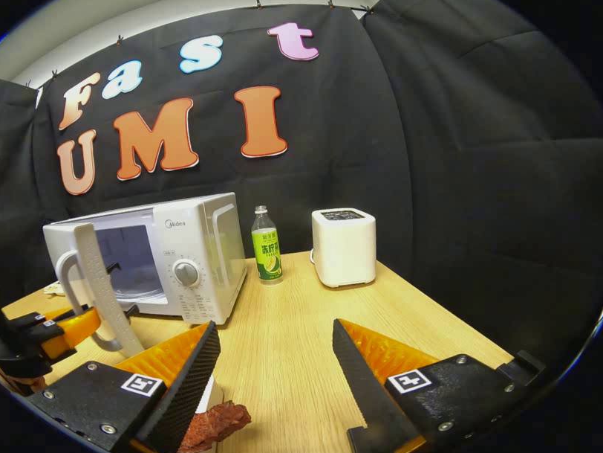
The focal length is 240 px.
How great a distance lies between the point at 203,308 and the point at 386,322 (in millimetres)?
299

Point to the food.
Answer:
[215,422]

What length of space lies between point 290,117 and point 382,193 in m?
0.42

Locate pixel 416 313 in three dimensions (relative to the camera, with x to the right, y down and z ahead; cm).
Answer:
(20.2, 16.7, 34.3)

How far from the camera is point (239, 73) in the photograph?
2.076 ft

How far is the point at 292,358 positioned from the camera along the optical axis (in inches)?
10.92

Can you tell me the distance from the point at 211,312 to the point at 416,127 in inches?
33.69

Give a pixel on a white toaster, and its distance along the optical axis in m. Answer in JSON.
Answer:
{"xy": [344, 245], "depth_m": 0.440}

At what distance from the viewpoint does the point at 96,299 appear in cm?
16.7

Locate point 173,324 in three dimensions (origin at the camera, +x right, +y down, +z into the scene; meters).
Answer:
(-0.236, 0.216, 0.361)

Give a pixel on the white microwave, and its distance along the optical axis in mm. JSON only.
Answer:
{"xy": [200, 243], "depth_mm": 313}

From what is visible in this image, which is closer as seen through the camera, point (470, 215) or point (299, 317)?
point (299, 317)

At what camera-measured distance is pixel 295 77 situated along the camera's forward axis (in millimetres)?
662

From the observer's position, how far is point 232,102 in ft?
2.15

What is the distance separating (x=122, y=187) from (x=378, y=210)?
3.031 feet

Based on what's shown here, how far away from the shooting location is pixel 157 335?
32.1 centimetres

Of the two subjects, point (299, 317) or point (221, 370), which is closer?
point (221, 370)

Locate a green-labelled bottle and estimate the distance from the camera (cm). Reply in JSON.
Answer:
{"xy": [265, 245], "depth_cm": 51.8}

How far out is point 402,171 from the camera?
0.76 meters

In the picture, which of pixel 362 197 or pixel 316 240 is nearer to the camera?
pixel 316 240

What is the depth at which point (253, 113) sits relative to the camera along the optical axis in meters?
0.68
